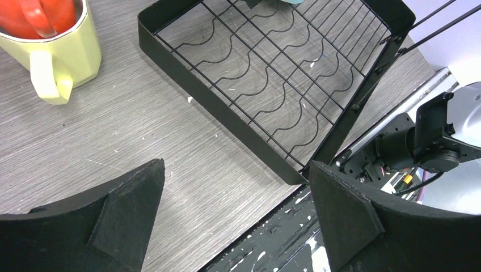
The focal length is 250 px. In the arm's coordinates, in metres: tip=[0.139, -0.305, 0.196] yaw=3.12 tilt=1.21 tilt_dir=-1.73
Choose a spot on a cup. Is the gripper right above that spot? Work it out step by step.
Cup: pixel (60, 59)
Spot straight below the gripper: (190, 193)
Gap right in the picture ≈ -0.139 m
Gap up in the picture ≈ 0.110 m
Picture right, in the arm's axes = (cos(yaw), sin(yaw)) = (cos(3.12), sin(3.12)) = (-1.000, 0.022)
Picture up, in the arm's axes = (-sin(yaw), cos(yaw)) = (-0.022, -1.000)
Move = gap right × picture right + gap up × picture up = -0.139 × (-1.000, 0.022) + 0.110 × (-0.022, -1.000) = (0.137, -0.113) m
New position = tip + move = (0.139, -0.305) + (0.137, -0.113) = (0.276, -0.418) m
Length of the move = √(0.137² + (-0.113)²) = 0.178 m
Lined up (within 0.02 m)? 0.178 ≥ 0.02, so no
